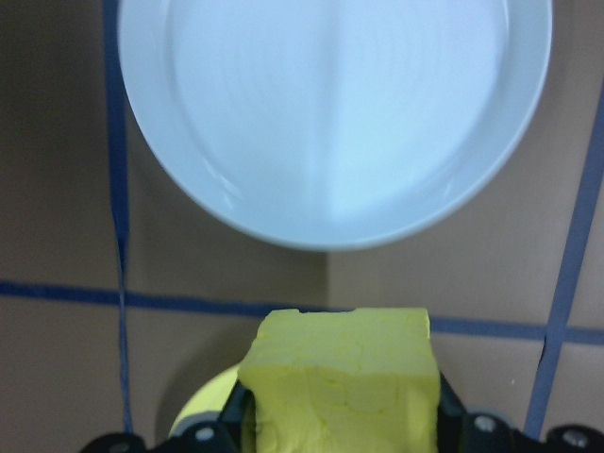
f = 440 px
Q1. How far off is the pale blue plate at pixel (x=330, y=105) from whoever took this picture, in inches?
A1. The pale blue plate at pixel (x=330, y=105) sits about 8.7 inches away.

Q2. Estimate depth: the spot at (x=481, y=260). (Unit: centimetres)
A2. Maybe 23.6 centimetres.

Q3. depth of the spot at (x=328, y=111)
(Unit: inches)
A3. The depth is 8.7 inches.

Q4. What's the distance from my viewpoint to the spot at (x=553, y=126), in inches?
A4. Around 8.5 inches.

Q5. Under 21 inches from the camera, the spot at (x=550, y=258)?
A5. yes

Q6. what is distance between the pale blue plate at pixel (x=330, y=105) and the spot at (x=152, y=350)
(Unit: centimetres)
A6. I get 17.8 centimetres.

